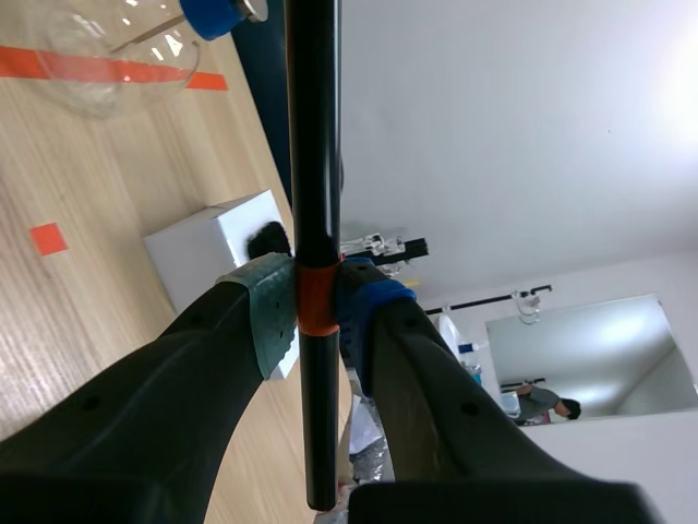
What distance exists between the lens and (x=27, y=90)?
28.7 cm

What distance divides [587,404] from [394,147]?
1.99m

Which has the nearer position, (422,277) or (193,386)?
(193,386)

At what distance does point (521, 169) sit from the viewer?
165.2 centimetres

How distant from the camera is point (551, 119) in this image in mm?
1443

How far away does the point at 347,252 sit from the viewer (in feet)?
6.35

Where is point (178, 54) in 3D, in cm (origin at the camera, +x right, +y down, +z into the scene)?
(-13.3, -15.4, 31.6)

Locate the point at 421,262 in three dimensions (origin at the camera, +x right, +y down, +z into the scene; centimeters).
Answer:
(34.8, 1.4, 228.5)

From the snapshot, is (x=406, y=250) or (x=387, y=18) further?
(x=406, y=250)

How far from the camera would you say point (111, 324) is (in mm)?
315

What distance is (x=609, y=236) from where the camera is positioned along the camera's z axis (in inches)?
79.56

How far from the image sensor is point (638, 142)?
1516 mm

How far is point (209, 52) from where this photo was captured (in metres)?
0.52

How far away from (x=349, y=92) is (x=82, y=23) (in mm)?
1167

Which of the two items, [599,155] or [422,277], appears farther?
[422,277]

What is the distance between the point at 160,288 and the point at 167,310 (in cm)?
2.0

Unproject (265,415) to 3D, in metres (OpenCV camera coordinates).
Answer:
(-0.103, 0.177, 0.485)

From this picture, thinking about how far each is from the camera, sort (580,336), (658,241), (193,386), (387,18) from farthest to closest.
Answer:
(580,336)
(658,241)
(387,18)
(193,386)

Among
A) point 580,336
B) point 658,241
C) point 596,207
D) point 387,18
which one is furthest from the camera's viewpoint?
point 580,336

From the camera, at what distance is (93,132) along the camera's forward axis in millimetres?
332

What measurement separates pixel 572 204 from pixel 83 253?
1.91 m

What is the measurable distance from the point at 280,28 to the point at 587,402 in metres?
2.66

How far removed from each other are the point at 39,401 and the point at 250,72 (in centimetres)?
51.6
